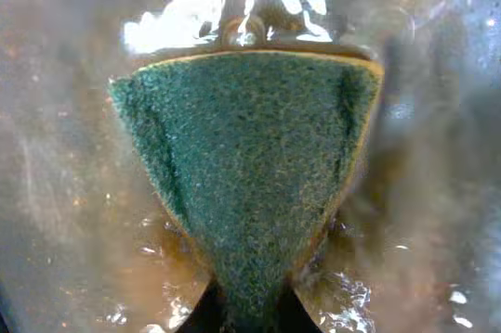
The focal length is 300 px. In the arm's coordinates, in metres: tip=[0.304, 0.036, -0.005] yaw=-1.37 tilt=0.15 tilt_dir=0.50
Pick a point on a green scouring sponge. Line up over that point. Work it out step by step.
Green scouring sponge: pixel (246, 159)
Spot straight below the gripper: (249, 259)
Gap right in the picture ≈ 0.000 m
Gap up in the picture ≈ 0.039 m
Picture right, in the arm's axes = (cos(yaw), sin(yaw)) = (cos(-1.37), sin(-1.37)) = (0.199, -0.980)
Picture up, in the arm's axes = (-sin(yaw), cos(yaw)) = (0.980, 0.199)
Move = gap right × picture right + gap up × picture up = 0.000 × (0.199, -0.980) + 0.039 × (0.980, 0.199) = (0.038, 0.008) m
Goal = tip + move = (0.304, 0.036) + (0.038, 0.008) = (0.342, 0.044) m
Length of the move = √(0.038² + 0.008²) = 0.039 m
Lined up before the move (within 0.02 m)? 0.039 ≥ 0.02, so no
